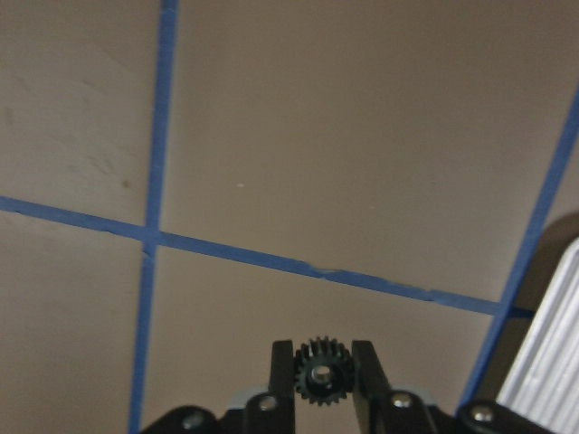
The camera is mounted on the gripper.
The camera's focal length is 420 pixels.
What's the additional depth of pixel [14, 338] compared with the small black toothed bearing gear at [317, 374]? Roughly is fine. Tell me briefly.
by 18 cm
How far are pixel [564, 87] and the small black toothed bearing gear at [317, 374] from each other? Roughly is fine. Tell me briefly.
Around 22 cm.
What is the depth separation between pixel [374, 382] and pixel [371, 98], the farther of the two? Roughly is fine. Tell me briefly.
By about 12 cm.
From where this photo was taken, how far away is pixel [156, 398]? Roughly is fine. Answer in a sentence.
Its depth is about 32 cm.
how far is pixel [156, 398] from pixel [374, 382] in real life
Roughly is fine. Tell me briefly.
Approximately 25 cm.
